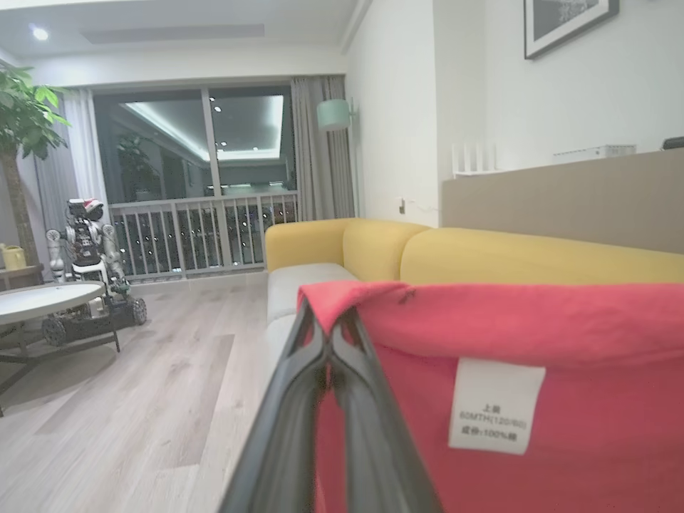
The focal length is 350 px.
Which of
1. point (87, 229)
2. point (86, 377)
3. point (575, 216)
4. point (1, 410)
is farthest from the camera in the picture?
point (87, 229)

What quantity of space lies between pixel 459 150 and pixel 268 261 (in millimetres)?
1702

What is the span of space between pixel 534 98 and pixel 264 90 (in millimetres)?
2996

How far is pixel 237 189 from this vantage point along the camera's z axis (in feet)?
12.581

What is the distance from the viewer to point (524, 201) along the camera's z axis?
1.228 meters

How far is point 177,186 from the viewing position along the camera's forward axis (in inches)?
145.74

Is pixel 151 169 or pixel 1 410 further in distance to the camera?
pixel 151 169

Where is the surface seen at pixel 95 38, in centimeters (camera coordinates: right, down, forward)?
(-215.7, -191.9, 292.1)

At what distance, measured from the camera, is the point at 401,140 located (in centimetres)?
231.4

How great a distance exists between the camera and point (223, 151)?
3.763 m

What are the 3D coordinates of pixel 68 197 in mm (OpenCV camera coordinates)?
(-2721, -597, 3291)

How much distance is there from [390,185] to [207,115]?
2.286 meters

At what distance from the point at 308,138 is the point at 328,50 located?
2.904 feet

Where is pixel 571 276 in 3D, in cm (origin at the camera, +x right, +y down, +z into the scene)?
(46.9, 4.0, 72.5)

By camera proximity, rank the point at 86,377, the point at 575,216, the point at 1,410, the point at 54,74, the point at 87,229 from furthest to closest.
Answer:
1. the point at 54,74
2. the point at 87,229
3. the point at 86,377
4. the point at 1,410
5. the point at 575,216

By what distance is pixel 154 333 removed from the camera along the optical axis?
243.9cm

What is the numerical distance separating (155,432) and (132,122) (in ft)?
11.146

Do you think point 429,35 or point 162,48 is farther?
point 162,48

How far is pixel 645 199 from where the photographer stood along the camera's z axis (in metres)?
0.825

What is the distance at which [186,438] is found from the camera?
1.239 metres

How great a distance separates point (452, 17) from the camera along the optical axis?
5.793ft

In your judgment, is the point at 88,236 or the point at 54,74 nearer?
the point at 88,236

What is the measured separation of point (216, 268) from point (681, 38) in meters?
3.831
